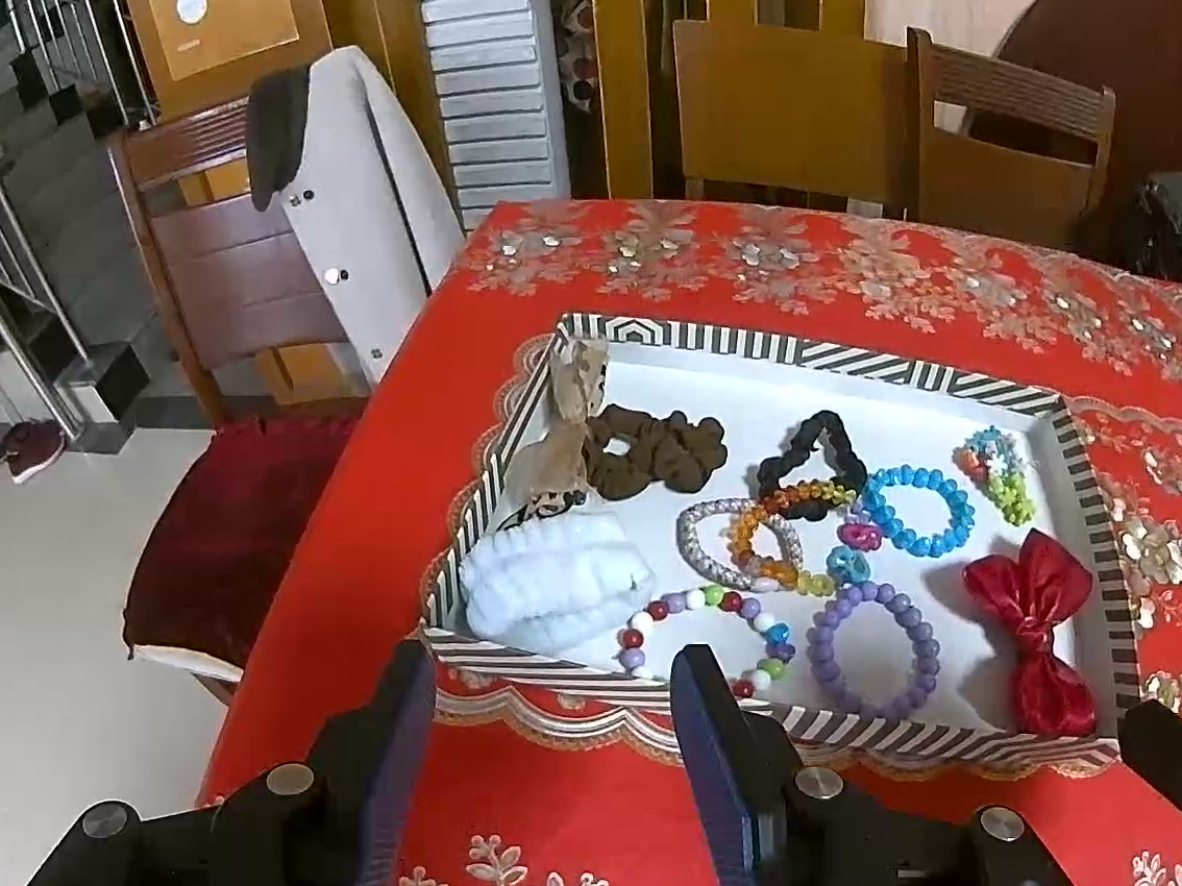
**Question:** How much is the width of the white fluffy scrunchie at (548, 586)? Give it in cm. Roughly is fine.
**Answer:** I'd estimate 8 cm.

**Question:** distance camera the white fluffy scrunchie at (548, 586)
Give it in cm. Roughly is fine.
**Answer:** The depth is 26 cm.

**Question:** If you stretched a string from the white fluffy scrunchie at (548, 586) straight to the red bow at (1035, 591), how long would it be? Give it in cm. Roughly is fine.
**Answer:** 23 cm

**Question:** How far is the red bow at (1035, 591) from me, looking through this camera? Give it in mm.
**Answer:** Approximately 243 mm.

